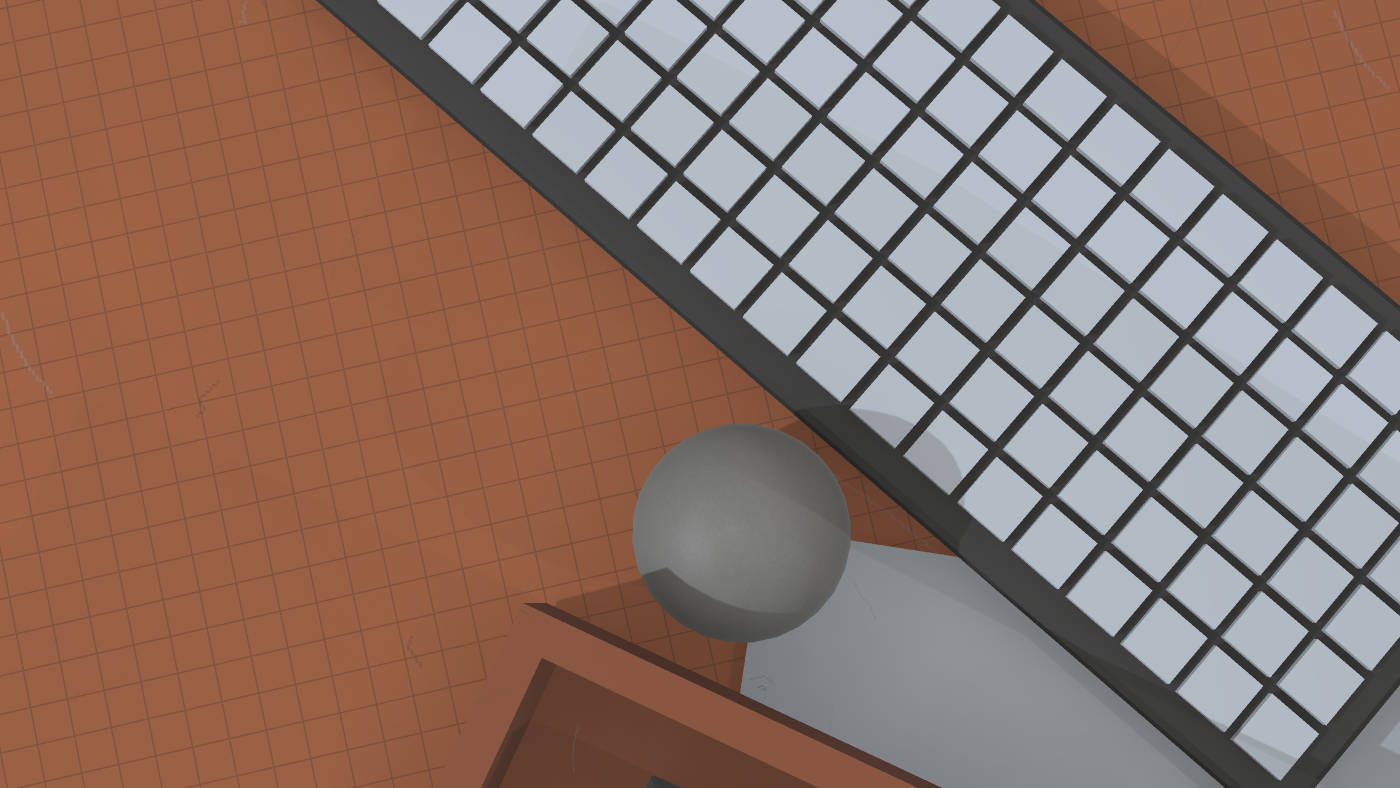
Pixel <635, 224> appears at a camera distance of 52.6 centimetres.
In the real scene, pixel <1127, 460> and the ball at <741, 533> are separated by 11.3 centimetres, point to point.
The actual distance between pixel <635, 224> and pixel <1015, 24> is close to 11.8 centimetres.
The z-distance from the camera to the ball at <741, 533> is 47.4 centimetres.
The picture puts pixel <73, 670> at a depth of 52.9 centimetres.
